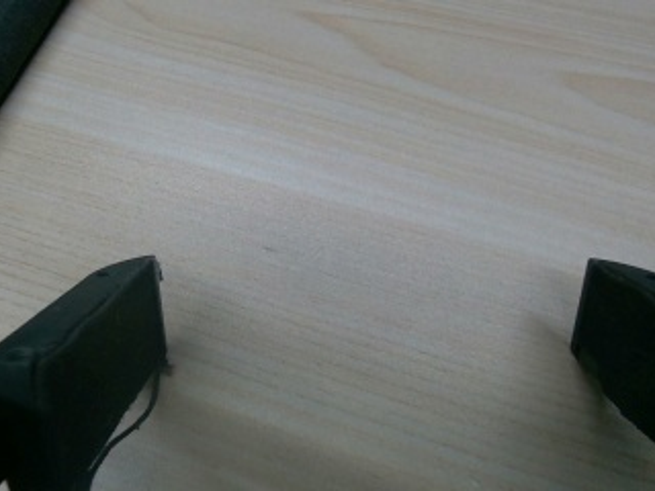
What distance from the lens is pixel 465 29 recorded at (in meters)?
0.171

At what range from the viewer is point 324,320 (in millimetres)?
117

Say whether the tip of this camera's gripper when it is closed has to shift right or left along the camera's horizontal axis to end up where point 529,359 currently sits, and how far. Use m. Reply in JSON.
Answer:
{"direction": "right", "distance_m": 0.042}

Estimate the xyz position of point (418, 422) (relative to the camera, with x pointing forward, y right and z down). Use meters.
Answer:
(0.105, 0.022, 0.042)

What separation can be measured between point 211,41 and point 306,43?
36 millimetres

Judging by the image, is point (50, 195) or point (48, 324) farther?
point (50, 195)

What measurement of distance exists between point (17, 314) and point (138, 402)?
1.72 inches

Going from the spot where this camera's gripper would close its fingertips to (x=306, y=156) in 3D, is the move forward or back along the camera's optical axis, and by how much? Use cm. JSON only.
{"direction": "forward", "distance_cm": 3.0}

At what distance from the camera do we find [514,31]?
0.557 feet

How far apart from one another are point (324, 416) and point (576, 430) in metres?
0.060

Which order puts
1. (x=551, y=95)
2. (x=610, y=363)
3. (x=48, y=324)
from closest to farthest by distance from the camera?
(x=48, y=324) < (x=610, y=363) < (x=551, y=95)

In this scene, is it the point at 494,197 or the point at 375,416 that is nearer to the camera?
the point at 375,416

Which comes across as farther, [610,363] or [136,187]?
[136,187]

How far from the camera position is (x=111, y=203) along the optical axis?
134 millimetres

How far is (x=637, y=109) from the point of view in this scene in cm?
15.2

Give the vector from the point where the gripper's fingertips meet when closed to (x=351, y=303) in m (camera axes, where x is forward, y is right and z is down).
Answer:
(0.007, -0.002, 0.009)

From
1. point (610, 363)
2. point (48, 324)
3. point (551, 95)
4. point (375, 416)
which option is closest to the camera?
point (48, 324)

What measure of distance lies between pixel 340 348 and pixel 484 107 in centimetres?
9.7

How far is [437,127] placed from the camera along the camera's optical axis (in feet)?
0.485

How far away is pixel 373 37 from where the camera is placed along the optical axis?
0.168 m

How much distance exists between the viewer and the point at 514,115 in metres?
0.150

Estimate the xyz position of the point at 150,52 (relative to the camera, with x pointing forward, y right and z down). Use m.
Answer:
(0.165, -0.066, -0.072)

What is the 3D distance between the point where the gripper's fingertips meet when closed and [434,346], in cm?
2.7

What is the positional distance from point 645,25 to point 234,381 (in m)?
0.199

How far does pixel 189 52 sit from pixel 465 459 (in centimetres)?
16.0

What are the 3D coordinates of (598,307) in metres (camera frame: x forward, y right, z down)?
(0.085, 0.052, 0.012)

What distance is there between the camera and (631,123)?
14.9 centimetres
